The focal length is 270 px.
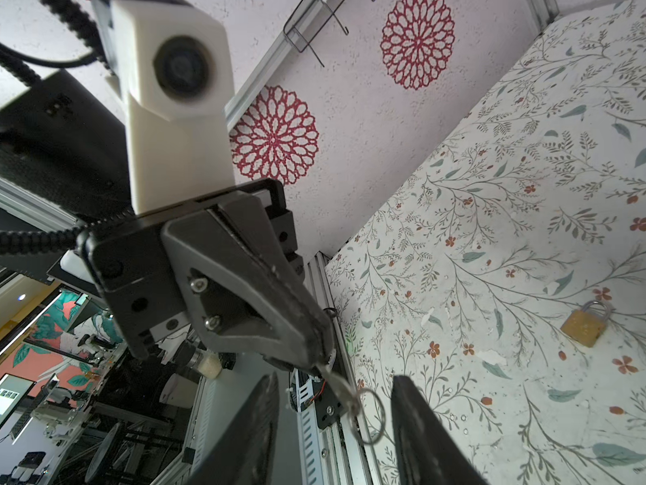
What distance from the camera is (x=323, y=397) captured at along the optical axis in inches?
17.70

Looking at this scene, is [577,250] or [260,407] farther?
[577,250]

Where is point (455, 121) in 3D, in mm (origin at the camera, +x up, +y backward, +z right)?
(286, -661, 335)

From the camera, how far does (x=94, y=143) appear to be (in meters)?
0.160

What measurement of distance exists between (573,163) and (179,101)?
0.457 meters

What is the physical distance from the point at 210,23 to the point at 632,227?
1.305 ft

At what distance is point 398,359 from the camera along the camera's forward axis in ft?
1.282

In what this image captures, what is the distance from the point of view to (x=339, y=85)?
0.589m

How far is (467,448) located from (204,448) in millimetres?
628

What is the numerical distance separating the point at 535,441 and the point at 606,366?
88 mm

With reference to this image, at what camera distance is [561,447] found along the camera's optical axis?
0.226 m

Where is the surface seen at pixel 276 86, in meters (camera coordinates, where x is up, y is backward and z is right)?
(0.309, -0.571, -0.097)

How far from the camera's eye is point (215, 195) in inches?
5.79

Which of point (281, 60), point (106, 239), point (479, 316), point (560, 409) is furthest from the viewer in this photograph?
point (281, 60)

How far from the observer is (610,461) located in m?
0.202

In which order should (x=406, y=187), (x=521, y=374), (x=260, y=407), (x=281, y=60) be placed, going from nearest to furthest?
(x=260, y=407)
(x=521, y=374)
(x=281, y=60)
(x=406, y=187)

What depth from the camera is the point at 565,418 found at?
232 mm

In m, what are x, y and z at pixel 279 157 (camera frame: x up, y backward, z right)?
(0.187, -0.638, -0.099)

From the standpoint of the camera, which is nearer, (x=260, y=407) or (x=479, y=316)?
(x=260, y=407)

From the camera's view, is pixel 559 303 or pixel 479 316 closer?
pixel 559 303

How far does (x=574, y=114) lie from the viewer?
0.377 meters

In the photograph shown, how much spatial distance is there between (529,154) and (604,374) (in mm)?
303

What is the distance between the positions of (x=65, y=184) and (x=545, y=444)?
0.401 m
